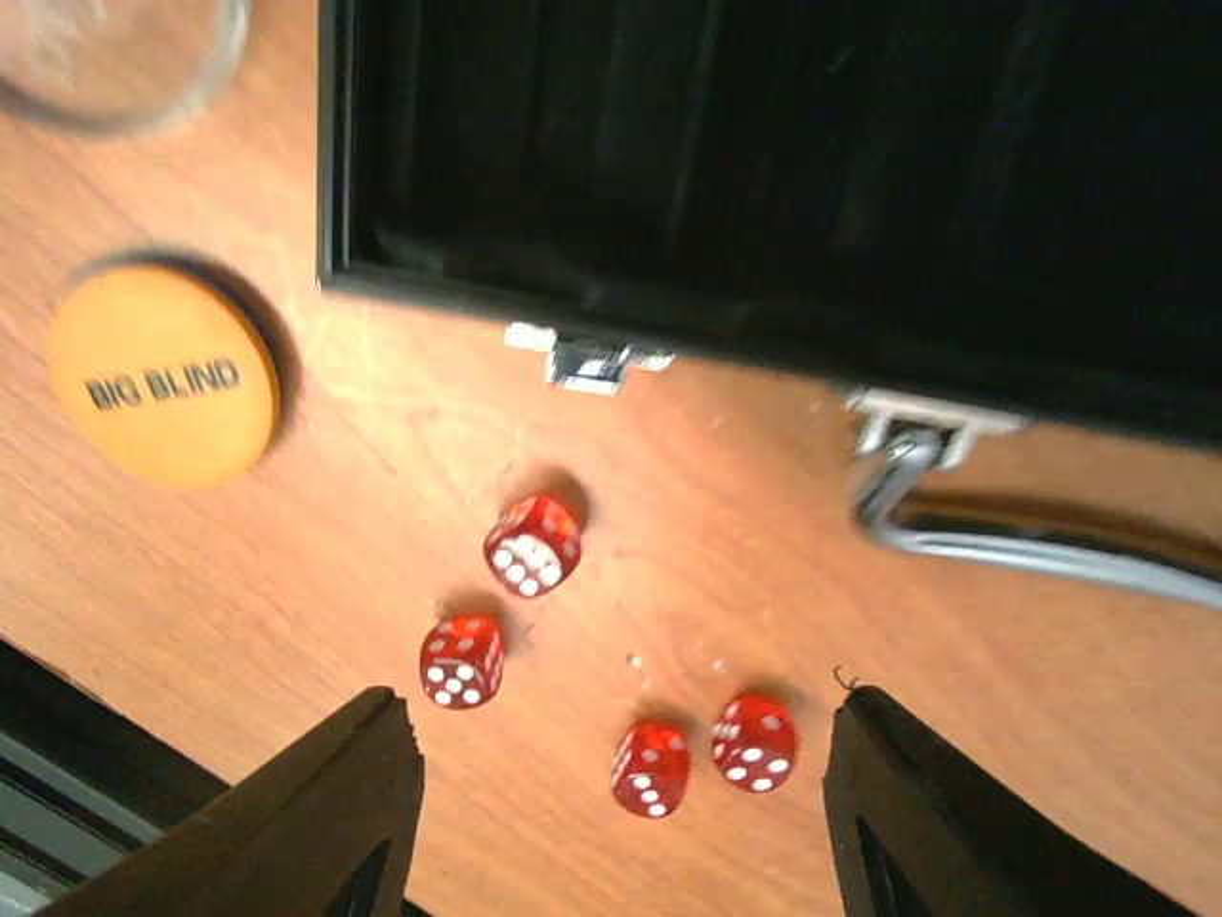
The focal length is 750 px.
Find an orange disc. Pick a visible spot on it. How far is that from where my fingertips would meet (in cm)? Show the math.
Where the fingertips would meet: at (620, 722), depth ≈ 9.5 cm
Orange disc: at (163, 371), depth ≈ 15.3 cm
Forward = object depth - fingertip depth = 15.3 - 9.5 = 5.8 cm
Right of the fingertips ≈ -9.4 cm
Down from the fingertips ≈ -5.2 cm
Straight-line distance = √(forward² + right² + down²) = √(5.8² + (-9.4)² + (-5.2)²) = 12.2 cm
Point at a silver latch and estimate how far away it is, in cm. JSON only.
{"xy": [583, 363], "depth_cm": 12.3}
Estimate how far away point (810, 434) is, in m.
0.16
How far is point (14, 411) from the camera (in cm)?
16.9
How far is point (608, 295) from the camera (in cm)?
11.2
